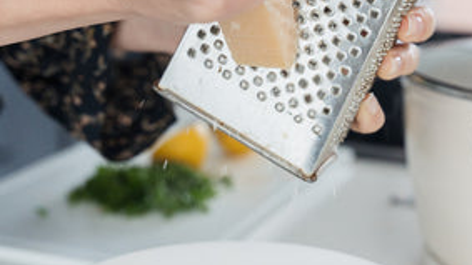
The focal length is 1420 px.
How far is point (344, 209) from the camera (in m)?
1.038
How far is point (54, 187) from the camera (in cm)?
106.8
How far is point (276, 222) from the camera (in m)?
0.989
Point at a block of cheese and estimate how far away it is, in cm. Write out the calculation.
Position in the image: (264, 34)
Edges: (236, 60), (292, 7)
Span in pixels = √((292 - 236)² + (60 - 7)²) = 77 px
Real span ≈ 3.6 cm
Distance = focal length · real span / span in pixels = 1420 · 3.6 / 77 = 66.4 cm
